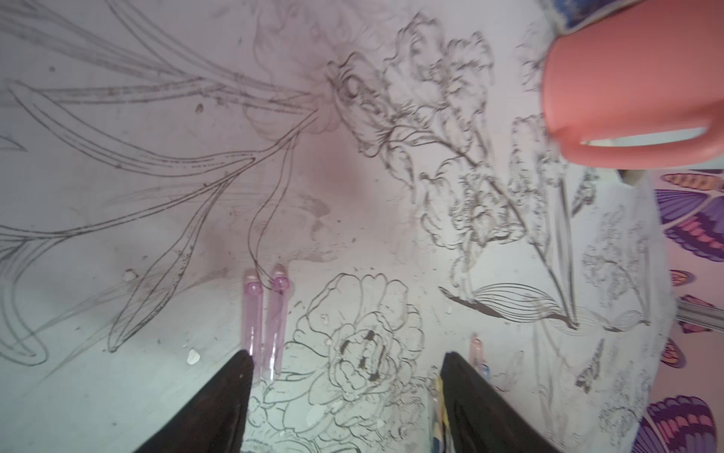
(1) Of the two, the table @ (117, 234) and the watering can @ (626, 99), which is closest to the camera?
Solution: The table
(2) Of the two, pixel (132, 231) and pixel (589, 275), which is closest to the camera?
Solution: Pixel (132, 231)
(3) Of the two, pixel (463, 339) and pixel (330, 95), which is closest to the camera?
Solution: Pixel (330, 95)
